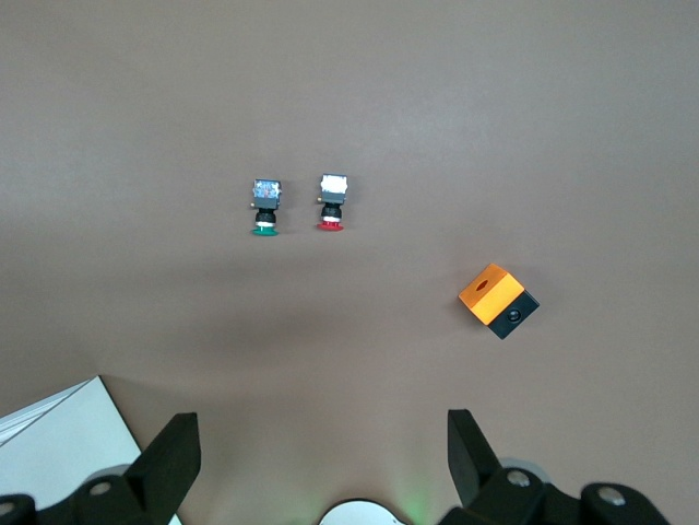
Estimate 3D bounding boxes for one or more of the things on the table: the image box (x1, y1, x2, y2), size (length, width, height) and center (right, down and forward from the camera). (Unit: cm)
- orange and black block: [459, 264, 540, 339]; [7.4, 7.2, 7.8]; [20.9, 4.9, 60.7] cm

